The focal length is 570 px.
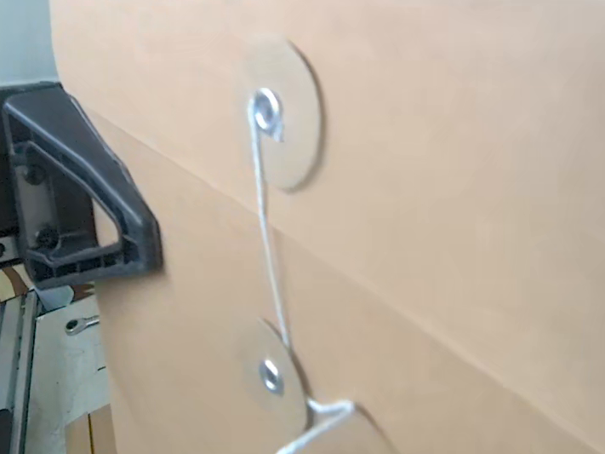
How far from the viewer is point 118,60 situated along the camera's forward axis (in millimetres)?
144

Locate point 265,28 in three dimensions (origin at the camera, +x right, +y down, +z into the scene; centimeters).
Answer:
(-0.6, -2.9, 8.7)

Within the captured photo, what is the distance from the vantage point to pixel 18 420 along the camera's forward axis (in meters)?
0.629

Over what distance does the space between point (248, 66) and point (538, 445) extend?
66 millimetres

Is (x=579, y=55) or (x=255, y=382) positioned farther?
(x=255, y=382)

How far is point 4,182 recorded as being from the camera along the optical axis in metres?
0.194

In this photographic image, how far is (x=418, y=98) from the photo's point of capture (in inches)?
2.52

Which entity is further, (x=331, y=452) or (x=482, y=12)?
(x=331, y=452)

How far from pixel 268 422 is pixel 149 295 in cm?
6.0

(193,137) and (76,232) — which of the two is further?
(76,232)

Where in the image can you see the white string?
(265, 246)

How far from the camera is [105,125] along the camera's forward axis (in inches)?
6.49

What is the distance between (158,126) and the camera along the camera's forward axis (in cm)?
13.5

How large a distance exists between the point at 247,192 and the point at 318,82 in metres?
0.036

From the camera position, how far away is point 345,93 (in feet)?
0.245

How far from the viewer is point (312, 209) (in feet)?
0.305

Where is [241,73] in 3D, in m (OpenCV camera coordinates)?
(-0.011, -0.025, 0.099)
